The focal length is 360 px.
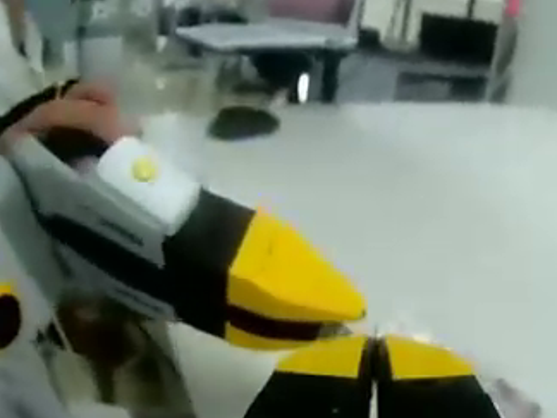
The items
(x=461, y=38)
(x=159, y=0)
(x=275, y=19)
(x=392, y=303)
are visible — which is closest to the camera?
(x=392, y=303)

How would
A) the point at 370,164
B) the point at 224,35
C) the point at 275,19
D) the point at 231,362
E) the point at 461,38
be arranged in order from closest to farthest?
1. the point at 231,362
2. the point at 370,164
3. the point at 224,35
4. the point at 275,19
5. the point at 461,38

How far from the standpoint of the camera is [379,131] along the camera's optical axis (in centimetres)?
54.9

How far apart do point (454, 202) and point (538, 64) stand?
2592 millimetres

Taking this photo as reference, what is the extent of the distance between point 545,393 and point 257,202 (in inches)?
10.50

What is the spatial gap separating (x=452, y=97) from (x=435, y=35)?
2.685 feet

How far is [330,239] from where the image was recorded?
0.908 feet

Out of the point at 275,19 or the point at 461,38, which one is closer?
the point at 275,19

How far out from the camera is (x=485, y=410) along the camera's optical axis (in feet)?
0.197

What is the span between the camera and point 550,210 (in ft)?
1.064

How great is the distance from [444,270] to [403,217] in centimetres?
7.8

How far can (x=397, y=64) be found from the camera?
2.002 metres

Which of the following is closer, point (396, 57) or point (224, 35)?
point (224, 35)

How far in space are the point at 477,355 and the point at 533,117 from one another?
92.7cm

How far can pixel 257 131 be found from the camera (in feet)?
1.605

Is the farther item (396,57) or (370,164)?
(396,57)

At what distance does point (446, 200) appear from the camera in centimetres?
34.2

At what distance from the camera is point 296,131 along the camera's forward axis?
0.516m

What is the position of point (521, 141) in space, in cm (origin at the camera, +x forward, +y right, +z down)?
(57.4, 46.2, -12.3)

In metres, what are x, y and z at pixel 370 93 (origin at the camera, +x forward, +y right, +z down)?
(2.255, 0.594, -0.761)

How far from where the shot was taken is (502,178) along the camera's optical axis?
405 millimetres

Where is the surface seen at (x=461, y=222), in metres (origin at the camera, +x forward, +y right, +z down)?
(0.304, 0.166, 0.016)

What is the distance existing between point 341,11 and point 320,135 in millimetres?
248
